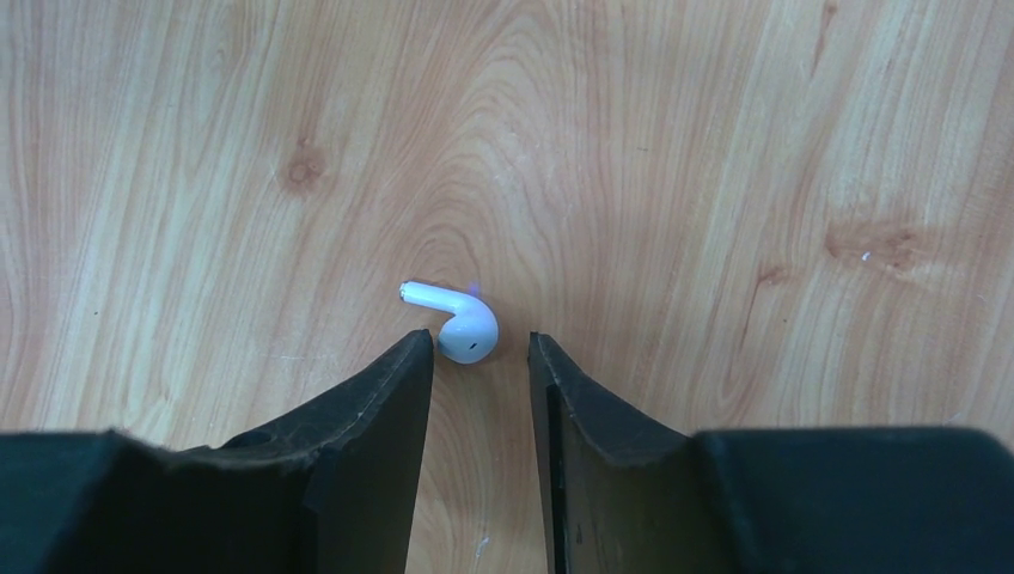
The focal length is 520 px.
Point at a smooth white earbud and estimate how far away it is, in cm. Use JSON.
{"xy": [470, 334], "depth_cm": 15.1}
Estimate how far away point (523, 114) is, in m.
0.150
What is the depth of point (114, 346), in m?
0.161
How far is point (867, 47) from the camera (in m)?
0.143
